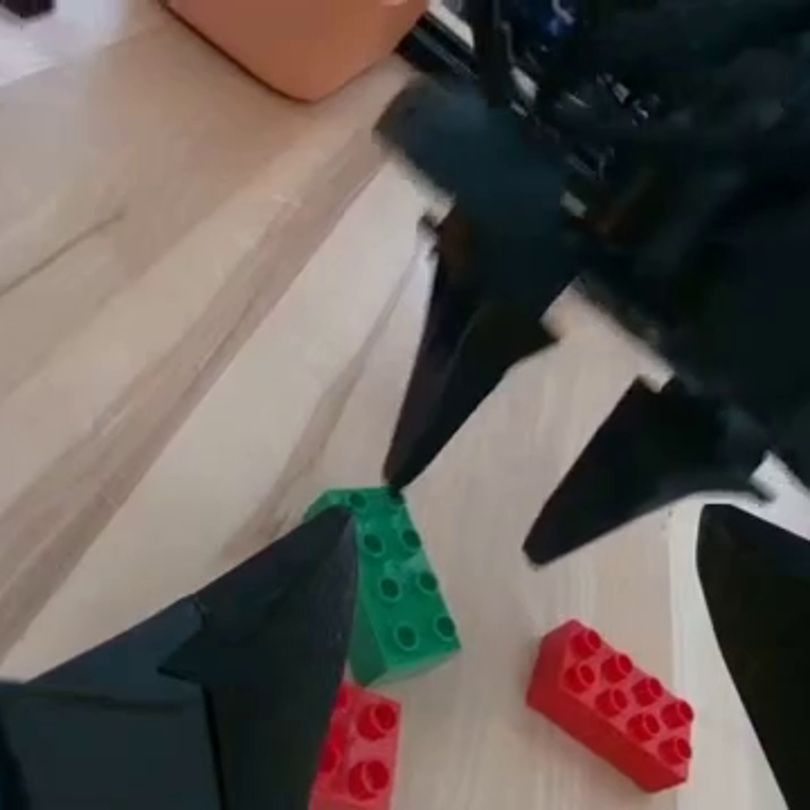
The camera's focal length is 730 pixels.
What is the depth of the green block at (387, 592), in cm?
24.1
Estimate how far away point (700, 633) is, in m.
0.358
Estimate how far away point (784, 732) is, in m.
0.083
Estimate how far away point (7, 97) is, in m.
0.302
